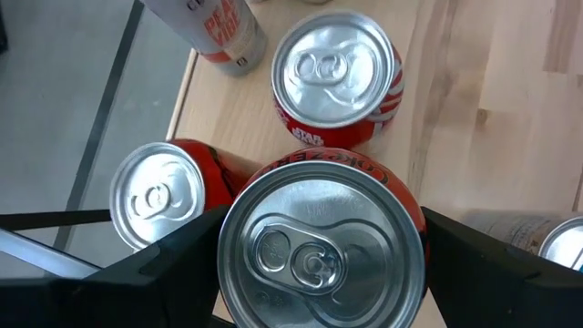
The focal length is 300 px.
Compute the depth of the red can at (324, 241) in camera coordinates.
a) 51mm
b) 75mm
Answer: b)
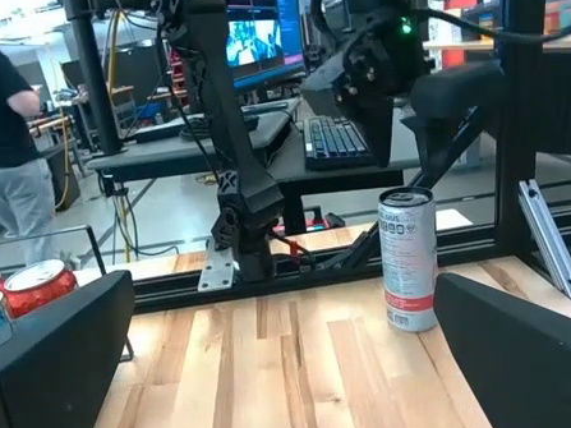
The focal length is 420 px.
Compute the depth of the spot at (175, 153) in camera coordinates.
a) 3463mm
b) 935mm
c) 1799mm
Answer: b)
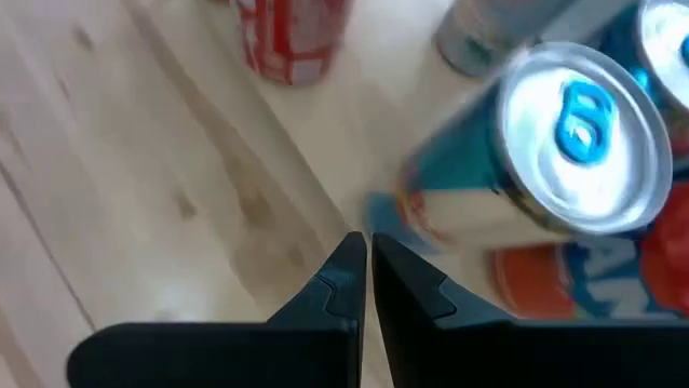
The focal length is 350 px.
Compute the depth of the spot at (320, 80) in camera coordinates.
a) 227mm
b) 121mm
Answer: a)
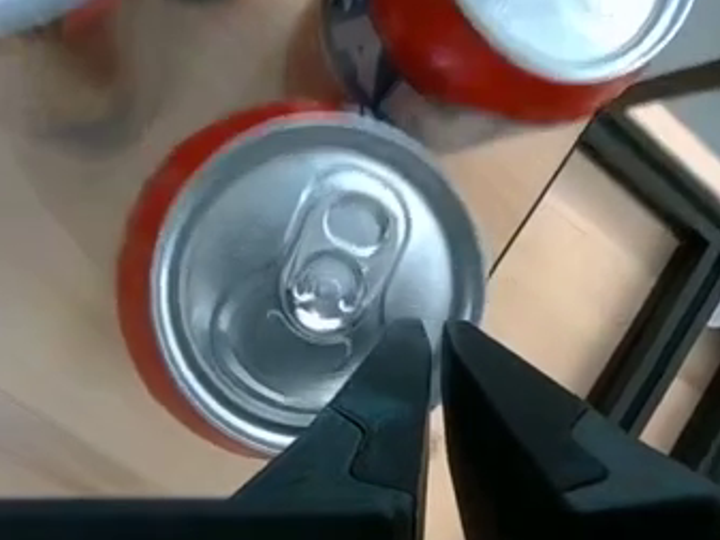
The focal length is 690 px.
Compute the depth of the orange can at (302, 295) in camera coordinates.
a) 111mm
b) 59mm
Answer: a)
